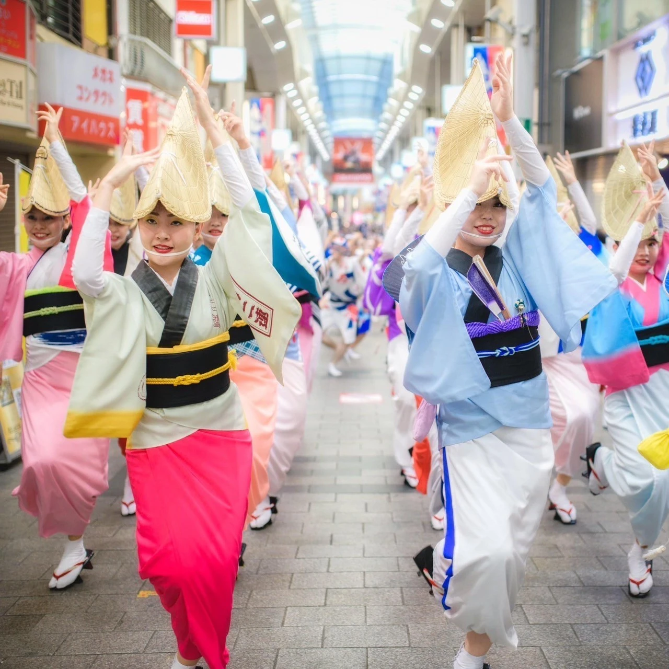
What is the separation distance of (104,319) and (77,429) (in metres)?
0.43

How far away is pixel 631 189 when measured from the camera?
14.4ft

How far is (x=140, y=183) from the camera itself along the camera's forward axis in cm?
488

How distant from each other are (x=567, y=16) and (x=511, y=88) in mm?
11601

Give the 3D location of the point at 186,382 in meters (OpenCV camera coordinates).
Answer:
(-0.57, 0.18, 3.13)

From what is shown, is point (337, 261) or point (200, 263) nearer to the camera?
point (200, 263)

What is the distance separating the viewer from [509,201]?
10.2ft

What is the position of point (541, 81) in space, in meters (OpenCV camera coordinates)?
(3.69, -4.51, 14.51)

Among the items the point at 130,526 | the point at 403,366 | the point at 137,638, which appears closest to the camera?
the point at 137,638

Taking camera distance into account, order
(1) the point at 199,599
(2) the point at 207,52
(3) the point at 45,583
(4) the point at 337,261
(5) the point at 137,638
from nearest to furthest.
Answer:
(1) the point at 199,599, (5) the point at 137,638, (3) the point at 45,583, (4) the point at 337,261, (2) the point at 207,52

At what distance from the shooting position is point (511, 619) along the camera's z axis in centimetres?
298

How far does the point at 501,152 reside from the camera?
10.1ft

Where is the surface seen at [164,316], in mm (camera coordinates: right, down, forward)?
(-647, -69, 3104)

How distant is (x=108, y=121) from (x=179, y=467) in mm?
7495

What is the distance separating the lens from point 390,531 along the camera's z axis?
4984mm

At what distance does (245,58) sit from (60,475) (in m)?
12.9

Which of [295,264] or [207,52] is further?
[207,52]

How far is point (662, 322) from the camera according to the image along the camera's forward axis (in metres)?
4.09

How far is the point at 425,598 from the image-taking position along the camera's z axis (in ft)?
13.1

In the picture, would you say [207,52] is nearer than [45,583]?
No

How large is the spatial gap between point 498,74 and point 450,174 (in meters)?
0.41

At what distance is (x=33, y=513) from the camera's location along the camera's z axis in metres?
4.16

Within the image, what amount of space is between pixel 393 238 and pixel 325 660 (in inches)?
136
